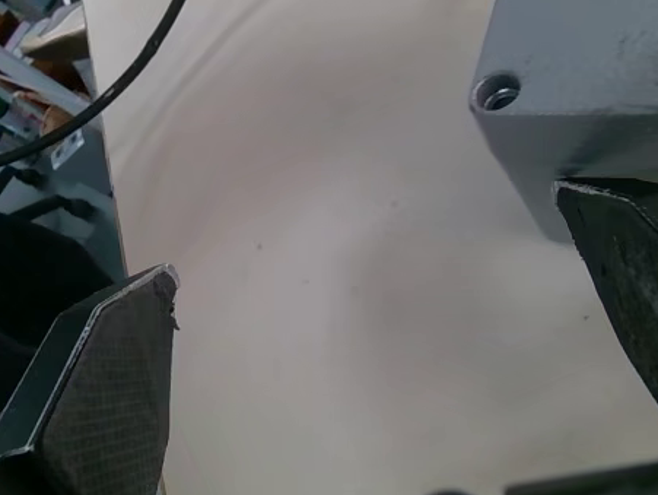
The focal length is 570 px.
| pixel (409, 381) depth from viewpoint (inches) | 5.1 |
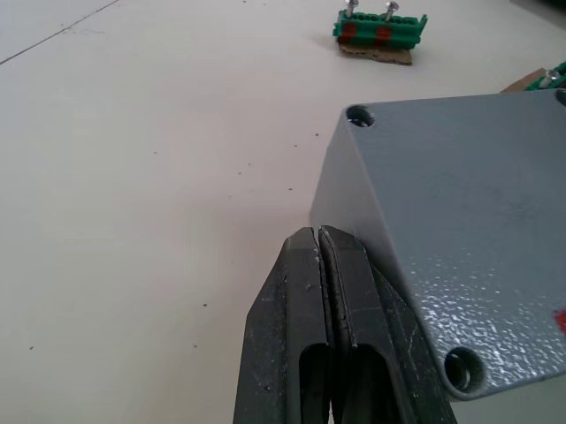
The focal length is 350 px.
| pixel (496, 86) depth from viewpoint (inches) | 7.3 |
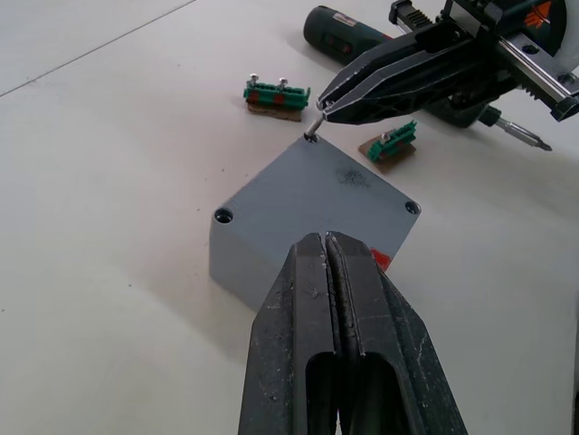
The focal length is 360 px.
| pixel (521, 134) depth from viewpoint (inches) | 11.7 |
